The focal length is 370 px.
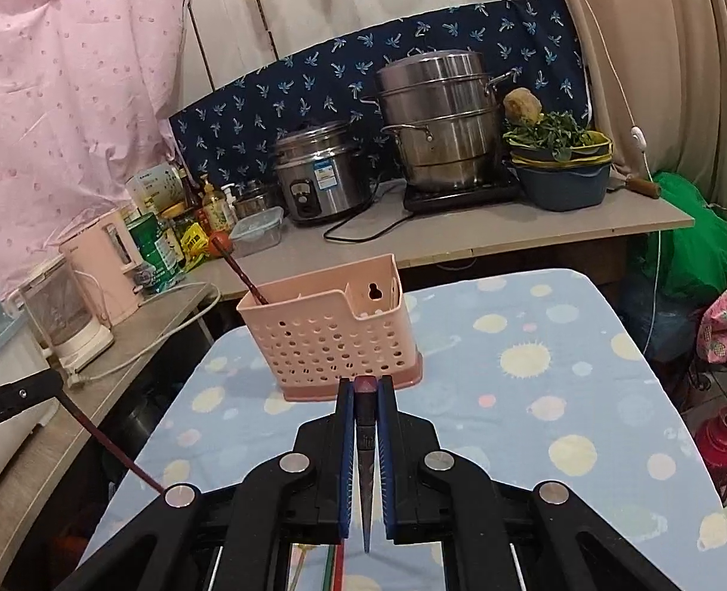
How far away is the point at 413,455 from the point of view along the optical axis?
0.081m

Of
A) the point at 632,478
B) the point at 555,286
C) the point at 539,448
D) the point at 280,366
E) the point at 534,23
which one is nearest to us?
the point at 632,478

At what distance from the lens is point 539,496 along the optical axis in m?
0.062

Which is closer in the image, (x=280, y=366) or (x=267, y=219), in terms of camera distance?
(x=280, y=366)

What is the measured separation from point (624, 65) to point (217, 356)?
1.256m

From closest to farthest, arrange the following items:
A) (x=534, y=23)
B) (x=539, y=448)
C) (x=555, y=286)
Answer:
(x=539, y=448) → (x=555, y=286) → (x=534, y=23)

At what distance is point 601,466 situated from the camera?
25.4 cm

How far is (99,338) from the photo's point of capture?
2.078 ft

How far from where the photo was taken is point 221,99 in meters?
1.113

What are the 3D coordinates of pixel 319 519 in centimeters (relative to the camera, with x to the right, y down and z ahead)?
(-0.9, 4.4, 6.3)

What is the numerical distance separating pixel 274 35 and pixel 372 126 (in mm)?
524

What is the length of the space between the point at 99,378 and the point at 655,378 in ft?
2.730

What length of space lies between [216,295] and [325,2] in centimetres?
105.6

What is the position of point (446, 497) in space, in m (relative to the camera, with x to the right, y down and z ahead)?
(0.017, 0.043, 0.069)

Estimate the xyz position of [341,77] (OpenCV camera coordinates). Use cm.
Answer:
(-7.0, -69.2, 102.7)

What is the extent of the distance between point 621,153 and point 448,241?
0.715 meters

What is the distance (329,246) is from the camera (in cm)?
84.2

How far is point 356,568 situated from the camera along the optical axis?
0.820ft

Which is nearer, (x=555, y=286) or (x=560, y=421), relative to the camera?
(x=560, y=421)

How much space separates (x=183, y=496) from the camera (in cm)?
6.1

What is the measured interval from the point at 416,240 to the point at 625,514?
2.017 feet

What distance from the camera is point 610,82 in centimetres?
75.1

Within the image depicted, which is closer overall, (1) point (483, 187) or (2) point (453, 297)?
(2) point (453, 297)
